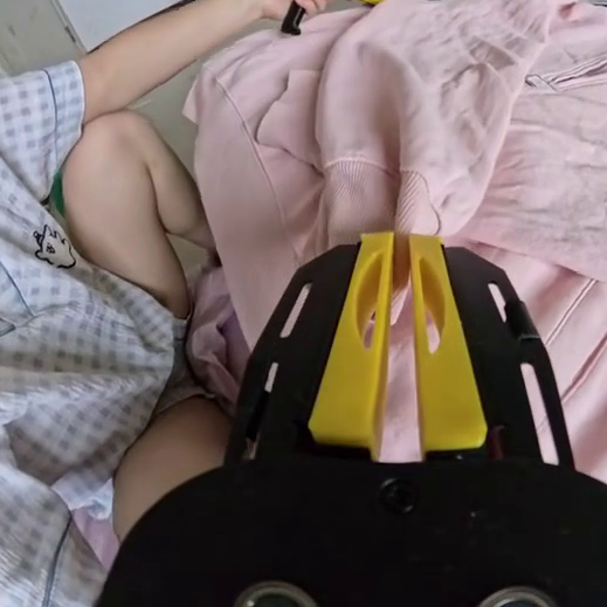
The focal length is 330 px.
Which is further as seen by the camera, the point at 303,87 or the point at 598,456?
the point at 303,87

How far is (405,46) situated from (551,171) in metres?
0.226

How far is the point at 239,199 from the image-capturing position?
0.295 meters

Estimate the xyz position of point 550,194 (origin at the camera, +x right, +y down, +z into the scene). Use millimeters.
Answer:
(196, -83, 201)

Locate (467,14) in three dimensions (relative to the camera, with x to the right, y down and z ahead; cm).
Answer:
(20.5, -40.6, 30.1)

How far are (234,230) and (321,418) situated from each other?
24.7 centimetres

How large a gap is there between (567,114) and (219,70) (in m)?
0.427

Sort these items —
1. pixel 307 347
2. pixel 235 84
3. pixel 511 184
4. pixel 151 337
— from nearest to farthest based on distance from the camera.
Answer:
1. pixel 307 347
2. pixel 511 184
3. pixel 235 84
4. pixel 151 337

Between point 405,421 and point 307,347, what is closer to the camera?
point 307,347

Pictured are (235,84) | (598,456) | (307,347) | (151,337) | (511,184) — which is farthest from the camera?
(151,337)

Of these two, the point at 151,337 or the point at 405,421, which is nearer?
the point at 405,421

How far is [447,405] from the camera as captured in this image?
0.208ft

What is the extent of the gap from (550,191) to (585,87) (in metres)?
0.200

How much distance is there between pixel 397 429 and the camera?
0.615 ft

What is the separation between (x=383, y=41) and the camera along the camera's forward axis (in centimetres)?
28.7

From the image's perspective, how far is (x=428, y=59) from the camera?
0.272m

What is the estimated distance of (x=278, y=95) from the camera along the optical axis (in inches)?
12.12

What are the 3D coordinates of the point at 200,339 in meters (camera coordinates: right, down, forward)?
(-0.179, 0.065, 0.575)

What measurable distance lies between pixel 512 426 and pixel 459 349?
0.023m

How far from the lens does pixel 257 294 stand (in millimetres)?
265

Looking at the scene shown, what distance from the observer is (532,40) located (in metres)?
0.262

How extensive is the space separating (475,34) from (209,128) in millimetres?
356

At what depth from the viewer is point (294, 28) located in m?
0.332
